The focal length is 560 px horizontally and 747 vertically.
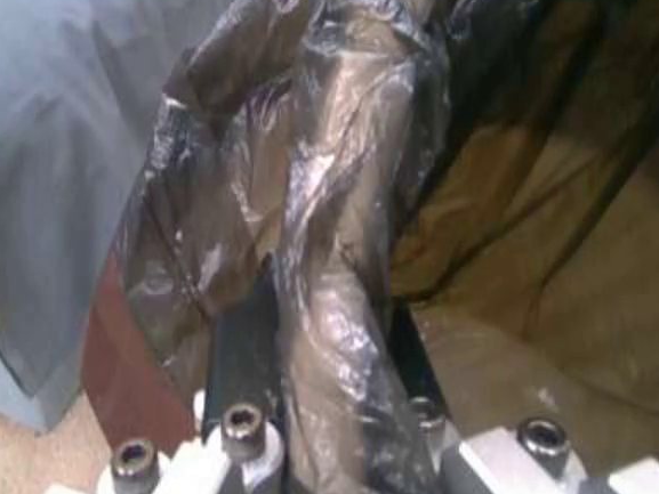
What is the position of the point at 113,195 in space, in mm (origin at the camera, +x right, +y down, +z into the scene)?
(-168, -30, 417)

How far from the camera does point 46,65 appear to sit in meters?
0.368

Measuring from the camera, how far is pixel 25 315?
371 millimetres

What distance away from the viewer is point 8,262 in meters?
0.348

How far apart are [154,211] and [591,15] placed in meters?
0.137

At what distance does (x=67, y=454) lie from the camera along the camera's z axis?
510mm

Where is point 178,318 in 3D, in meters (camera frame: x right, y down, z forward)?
(-0.044, 0.016, 0.156)

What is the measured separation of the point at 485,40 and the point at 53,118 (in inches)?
12.27

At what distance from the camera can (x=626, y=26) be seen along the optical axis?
7.33 inches

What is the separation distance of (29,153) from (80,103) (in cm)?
5.2

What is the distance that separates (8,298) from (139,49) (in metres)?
0.194

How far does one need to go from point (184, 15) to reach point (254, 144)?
432mm

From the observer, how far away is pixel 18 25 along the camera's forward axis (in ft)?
1.241

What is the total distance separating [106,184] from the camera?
410 mm

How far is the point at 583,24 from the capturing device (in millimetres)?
183

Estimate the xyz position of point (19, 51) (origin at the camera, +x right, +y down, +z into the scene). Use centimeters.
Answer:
(-21.4, -10.2, 36.3)

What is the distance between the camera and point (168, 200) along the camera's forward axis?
0.513 ft
